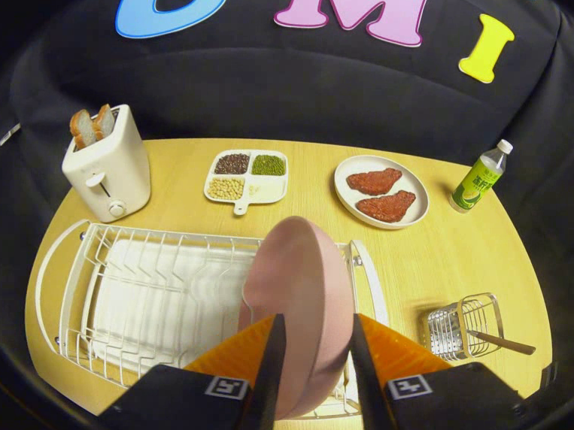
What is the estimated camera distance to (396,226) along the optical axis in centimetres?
39.0

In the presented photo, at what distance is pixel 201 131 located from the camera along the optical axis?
23.06 inches

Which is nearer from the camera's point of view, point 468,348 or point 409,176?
point 468,348

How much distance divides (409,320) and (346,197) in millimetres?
273

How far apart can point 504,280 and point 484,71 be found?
66.6cm

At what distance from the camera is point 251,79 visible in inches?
18.87

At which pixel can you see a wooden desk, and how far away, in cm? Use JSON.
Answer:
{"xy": [435, 262], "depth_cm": 36.8}

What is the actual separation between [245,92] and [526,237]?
112.4 centimetres

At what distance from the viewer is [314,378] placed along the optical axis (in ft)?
0.302

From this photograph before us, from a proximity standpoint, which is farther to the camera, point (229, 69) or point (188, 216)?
point (229, 69)

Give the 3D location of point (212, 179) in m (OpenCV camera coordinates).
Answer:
(-0.142, -0.076, 0.446)

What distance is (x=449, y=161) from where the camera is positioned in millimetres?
736

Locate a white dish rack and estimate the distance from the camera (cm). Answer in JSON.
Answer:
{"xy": [135, 300], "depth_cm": 29.1}

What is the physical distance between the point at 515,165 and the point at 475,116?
31.7cm

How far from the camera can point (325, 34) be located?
0.388 meters

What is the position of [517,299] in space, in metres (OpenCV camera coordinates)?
(0.457, 0.200, 0.303)

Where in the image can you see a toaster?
(107, 168)

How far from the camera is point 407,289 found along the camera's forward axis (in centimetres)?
33.4

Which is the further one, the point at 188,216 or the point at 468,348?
the point at 188,216

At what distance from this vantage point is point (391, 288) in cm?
33.6
